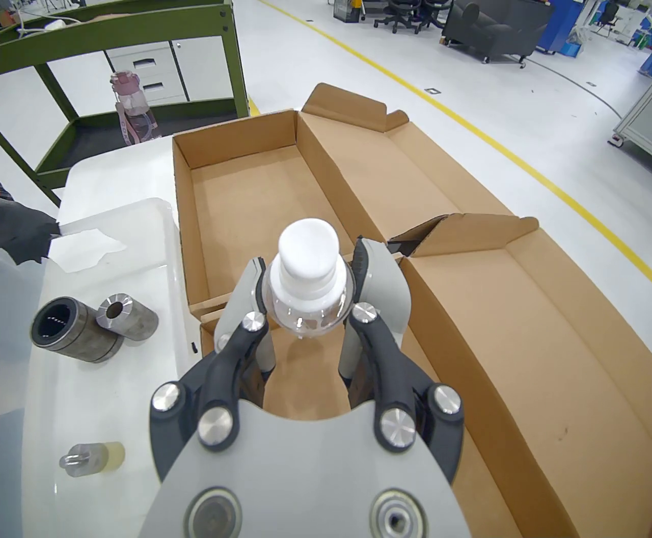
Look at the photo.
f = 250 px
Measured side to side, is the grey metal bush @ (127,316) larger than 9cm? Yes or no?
No
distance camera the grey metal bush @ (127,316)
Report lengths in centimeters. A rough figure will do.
24cm
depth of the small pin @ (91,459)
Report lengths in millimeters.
182mm
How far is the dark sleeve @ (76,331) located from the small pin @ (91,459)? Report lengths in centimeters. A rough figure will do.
11cm
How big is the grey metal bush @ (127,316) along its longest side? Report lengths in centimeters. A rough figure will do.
6cm
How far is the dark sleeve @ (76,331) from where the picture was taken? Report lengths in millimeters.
217mm
